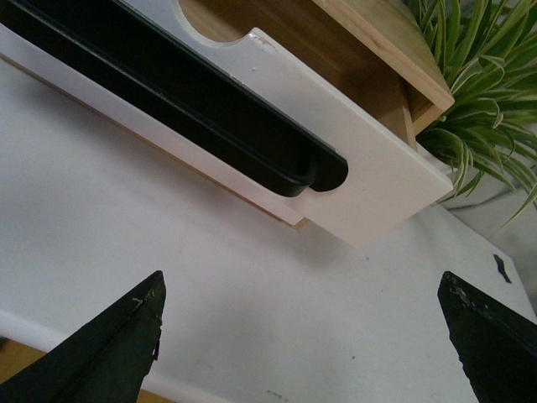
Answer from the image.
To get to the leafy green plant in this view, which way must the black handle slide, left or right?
right
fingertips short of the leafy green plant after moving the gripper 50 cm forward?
No.
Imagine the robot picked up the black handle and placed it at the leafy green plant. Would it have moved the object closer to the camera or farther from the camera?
farther
